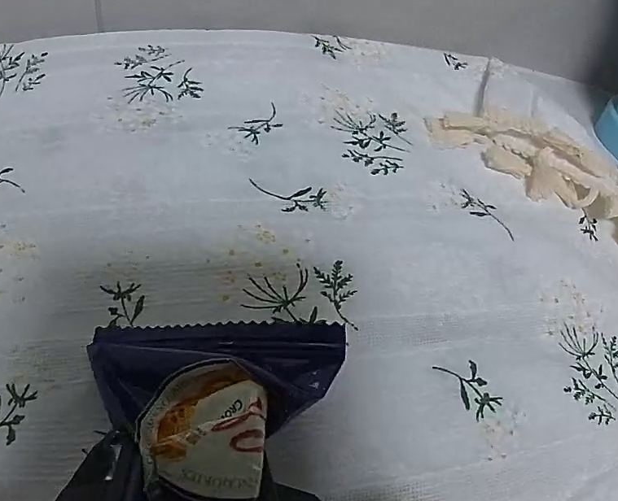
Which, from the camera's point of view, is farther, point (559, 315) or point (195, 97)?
point (195, 97)

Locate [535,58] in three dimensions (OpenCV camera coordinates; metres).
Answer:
(0.158, -0.132, 0.299)

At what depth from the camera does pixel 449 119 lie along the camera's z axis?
22.9cm

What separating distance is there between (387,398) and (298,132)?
0.379 ft

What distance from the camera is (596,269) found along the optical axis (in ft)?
0.65

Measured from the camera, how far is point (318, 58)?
0.809 ft

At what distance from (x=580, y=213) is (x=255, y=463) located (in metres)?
0.20

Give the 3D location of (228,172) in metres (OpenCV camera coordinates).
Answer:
(-0.029, -0.030, 0.185)

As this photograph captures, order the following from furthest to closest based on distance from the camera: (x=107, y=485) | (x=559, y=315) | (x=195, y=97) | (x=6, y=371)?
(x=195, y=97), (x=559, y=315), (x=6, y=371), (x=107, y=485)

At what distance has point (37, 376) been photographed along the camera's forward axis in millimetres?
122

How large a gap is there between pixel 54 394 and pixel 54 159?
0.321 ft

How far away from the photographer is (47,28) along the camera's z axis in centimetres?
21.7

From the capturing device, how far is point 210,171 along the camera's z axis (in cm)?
18.3

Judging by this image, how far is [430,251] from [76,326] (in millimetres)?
123

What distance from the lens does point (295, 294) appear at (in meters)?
0.16

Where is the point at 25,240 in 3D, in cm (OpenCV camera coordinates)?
(-9.4, -0.6, 14.9)

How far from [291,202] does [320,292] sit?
1.52 inches

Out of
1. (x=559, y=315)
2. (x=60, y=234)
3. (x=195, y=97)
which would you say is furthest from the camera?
(x=195, y=97)

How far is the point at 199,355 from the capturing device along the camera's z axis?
109mm

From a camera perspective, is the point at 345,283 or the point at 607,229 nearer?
the point at 345,283

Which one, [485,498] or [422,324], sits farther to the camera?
[422,324]

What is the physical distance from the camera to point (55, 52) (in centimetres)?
21.4

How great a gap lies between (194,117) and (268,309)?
96 mm
